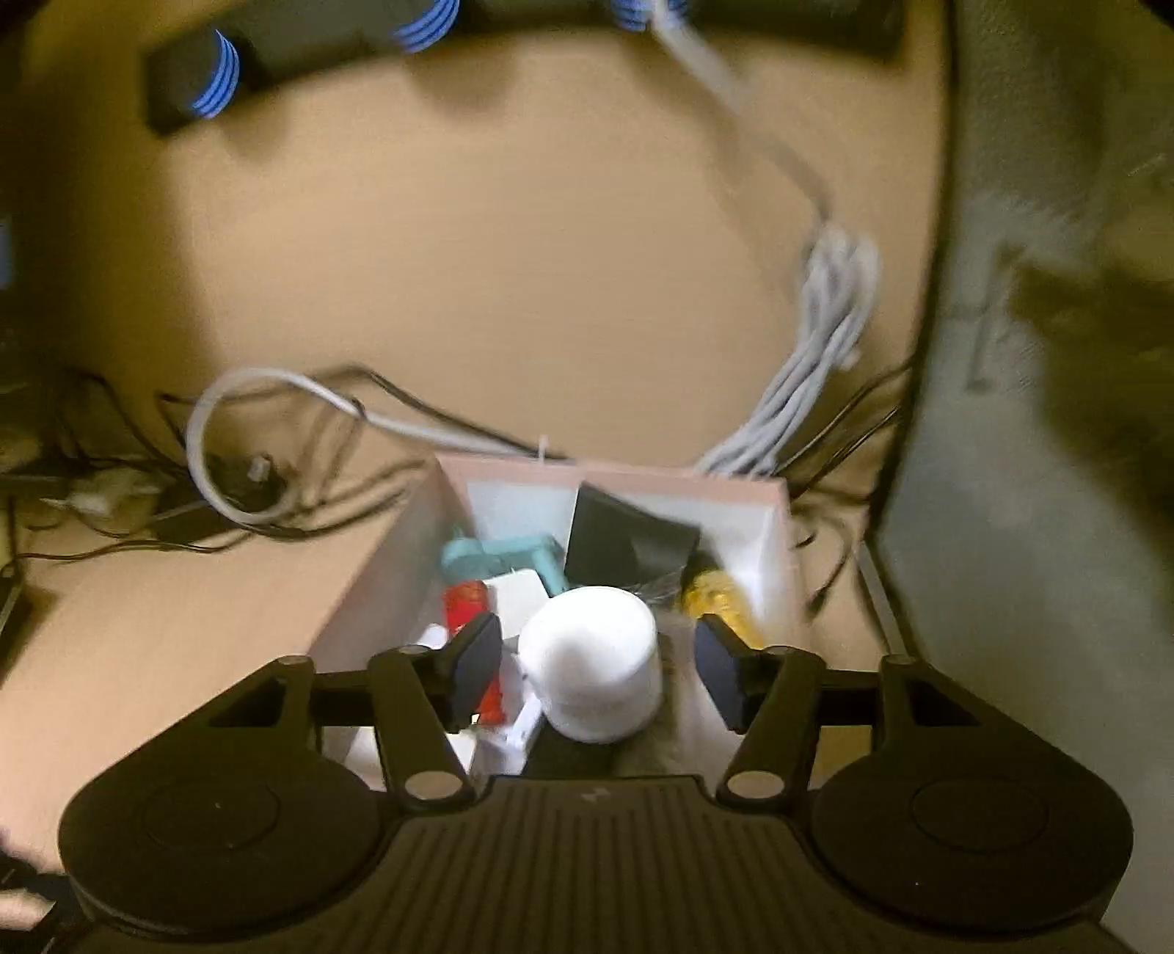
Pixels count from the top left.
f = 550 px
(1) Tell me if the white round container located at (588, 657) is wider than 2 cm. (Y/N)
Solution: Y.
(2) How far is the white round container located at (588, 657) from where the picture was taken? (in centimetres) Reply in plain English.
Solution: Its depth is about 19.4 cm.
